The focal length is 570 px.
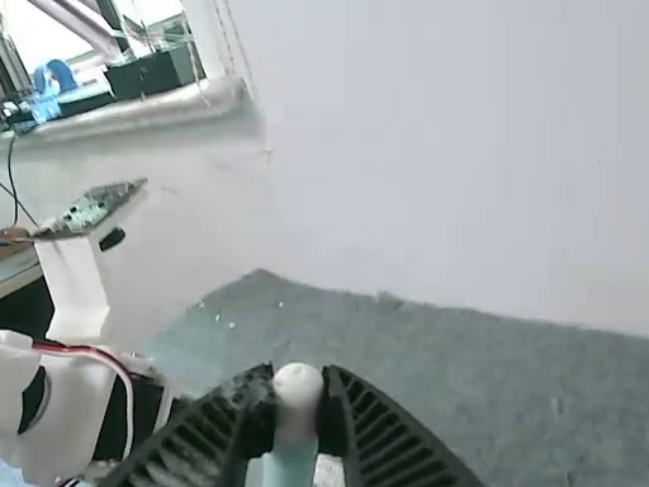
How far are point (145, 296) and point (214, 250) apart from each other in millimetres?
329

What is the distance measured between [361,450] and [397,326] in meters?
0.557

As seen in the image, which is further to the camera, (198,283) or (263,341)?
(198,283)

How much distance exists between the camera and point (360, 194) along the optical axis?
680 millimetres

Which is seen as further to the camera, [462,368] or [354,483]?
[462,368]

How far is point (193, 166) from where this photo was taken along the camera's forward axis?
873mm

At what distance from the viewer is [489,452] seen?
1.470ft

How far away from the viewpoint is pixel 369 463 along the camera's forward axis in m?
0.095

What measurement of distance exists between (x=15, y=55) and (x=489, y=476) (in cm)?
154.7

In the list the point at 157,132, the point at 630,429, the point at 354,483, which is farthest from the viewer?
the point at 157,132

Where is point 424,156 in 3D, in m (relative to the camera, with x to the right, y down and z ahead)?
(0.104, -0.090, 0.598)

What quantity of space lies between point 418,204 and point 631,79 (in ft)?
0.799

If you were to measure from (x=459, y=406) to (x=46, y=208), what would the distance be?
3.689 ft

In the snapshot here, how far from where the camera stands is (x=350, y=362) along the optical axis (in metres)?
0.609

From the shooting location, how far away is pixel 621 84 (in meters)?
0.451

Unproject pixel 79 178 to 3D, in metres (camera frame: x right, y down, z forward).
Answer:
(-0.479, -0.127, 1.138)

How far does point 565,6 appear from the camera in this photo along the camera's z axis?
45.3 cm

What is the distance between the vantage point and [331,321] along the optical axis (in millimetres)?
697

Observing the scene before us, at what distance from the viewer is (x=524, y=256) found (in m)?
0.573

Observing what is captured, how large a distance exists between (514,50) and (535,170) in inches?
4.26

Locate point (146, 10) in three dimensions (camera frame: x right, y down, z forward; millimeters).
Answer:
(-313, -409, 1036)

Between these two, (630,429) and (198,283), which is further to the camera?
(198,283)

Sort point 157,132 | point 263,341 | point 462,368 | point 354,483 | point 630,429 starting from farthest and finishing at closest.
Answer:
point 157,132 → point 263,341 → point 462,368 → point 630,429 → point 354,483
